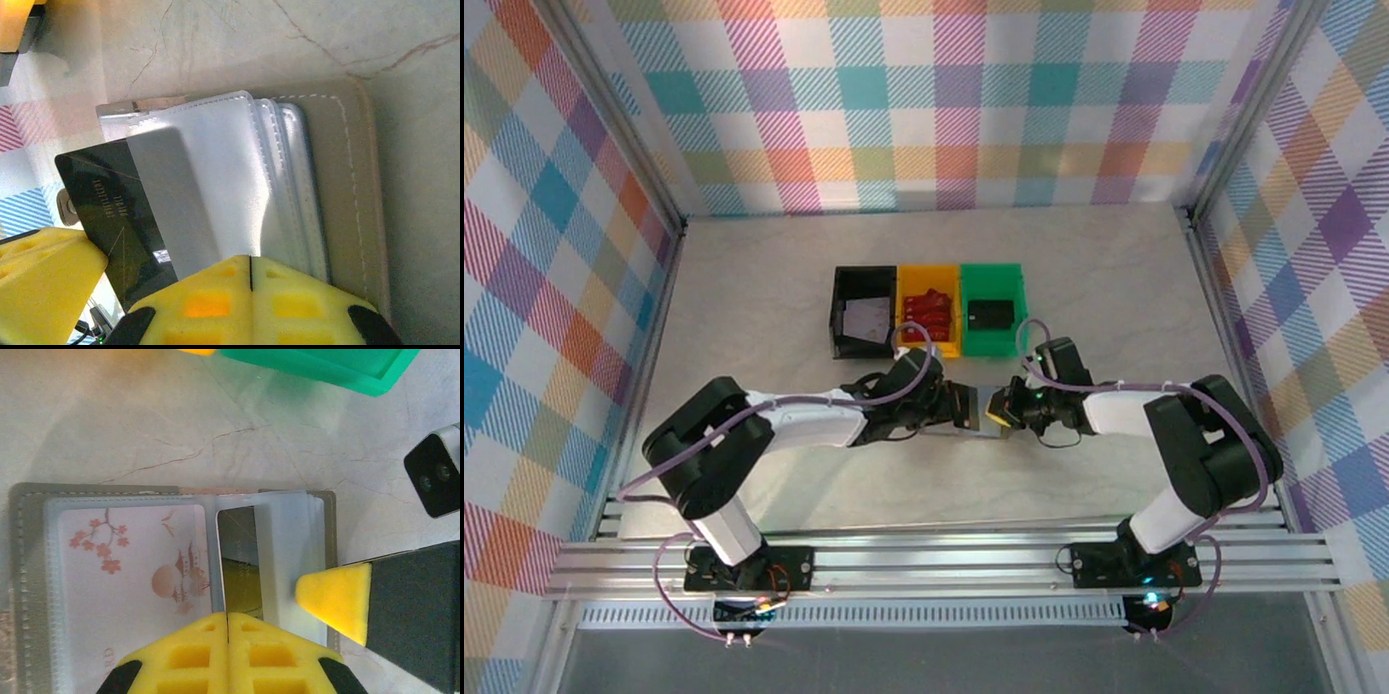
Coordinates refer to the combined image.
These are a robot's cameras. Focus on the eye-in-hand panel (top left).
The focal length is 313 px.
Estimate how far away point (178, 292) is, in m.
0.070
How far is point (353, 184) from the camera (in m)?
0.065
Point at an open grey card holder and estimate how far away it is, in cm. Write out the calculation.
Position in the image: (357, 186)
Edge pixels: (305, 83), (388, 280)
Size in pixels = sqrt((388 - 305)**2 + (280 - 83)**2) = 214 px
True size ~ 4.8 cm
Depth = focal length * true size / size in pixels = 313 * 4.8 / 214 = 7.0 cm
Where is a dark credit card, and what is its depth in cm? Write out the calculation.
Position in the image: (115, 202)
Edge pixels: (87, 234), (151, 211)
Size in pixels = sqrt((151 - 87)**2 + (234 - 211)**2) = 68 px
True size ~ 2.6 cm
Depth = focal length * true size / size in pixels = 313 * 2.6 / 68 = 12.0 cm
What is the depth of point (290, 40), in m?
0.071
